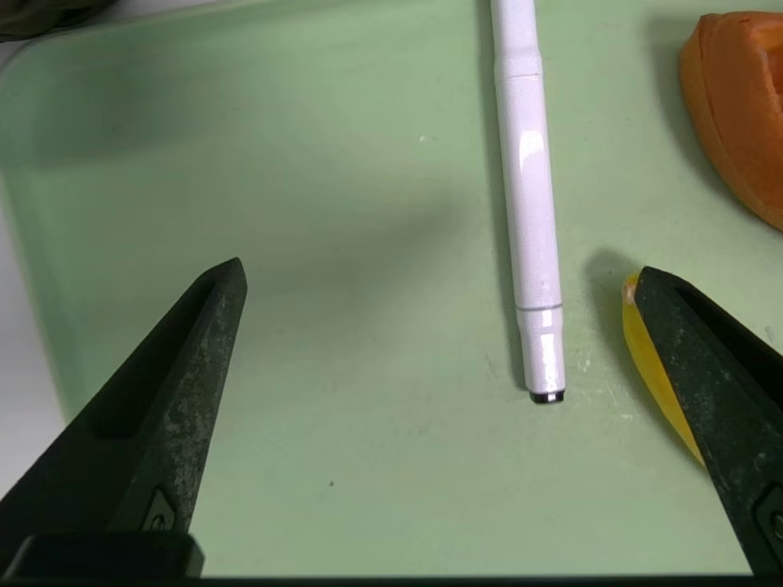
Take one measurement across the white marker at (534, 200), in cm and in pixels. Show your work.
Actual span ≈ 1.6 cm
Endpoints: (506, 202), (552, 199)
Span in pixels = √((552 - 506)² + (202 - 199)²) = 46 px
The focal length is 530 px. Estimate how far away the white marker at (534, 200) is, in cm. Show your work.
Depth = focal length · actual span / span in pixels = 530 · 1.6 / 46 = 18.4 cm
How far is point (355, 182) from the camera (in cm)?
19.3
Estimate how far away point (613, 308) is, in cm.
20.2
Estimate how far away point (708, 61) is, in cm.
17.3
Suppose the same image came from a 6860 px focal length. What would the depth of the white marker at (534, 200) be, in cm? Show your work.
Depth = focal length · actual span / span in pixels = 6860 · 1.6 / 46 = 238.6 cm
